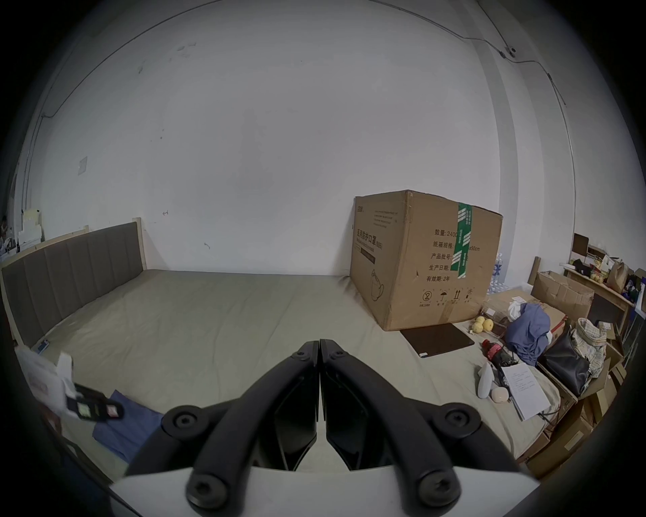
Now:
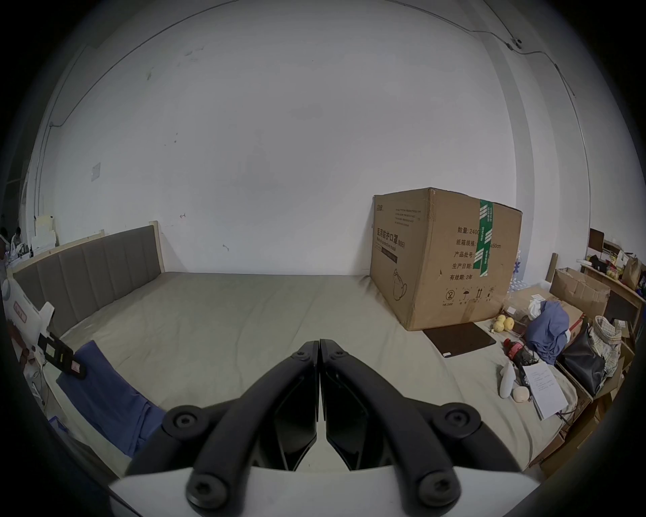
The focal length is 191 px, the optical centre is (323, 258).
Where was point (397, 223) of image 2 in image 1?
[376, 225]
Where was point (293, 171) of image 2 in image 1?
[276, 171]
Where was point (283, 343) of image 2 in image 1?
[260, 341]
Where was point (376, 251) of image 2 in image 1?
[356, 252]
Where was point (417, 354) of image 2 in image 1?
[393, 354]
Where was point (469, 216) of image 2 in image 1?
[447, 218]
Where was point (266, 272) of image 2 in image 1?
[247, 271]
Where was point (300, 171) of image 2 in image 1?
[283, 171]
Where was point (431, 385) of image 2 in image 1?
[406, 385]
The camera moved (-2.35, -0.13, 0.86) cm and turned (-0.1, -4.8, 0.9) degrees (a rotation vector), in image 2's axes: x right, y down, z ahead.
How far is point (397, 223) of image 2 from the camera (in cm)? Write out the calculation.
Match in image 1: (376, 225)
Lens distortion: small
With the camera's turn undone = (376, 225) rotated by (0.1, 4.8, -0.9) degrees = (393, 223)
Disparity in x = 393 − 397 = -4 px, too small to triangulate
Estimated depth ≈ 75.3 cm
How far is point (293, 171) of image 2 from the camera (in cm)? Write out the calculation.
Match in image 1: (276, 171)
Lens distortion: too large to triangulate
Estimated depth ≈ 102.0 cm
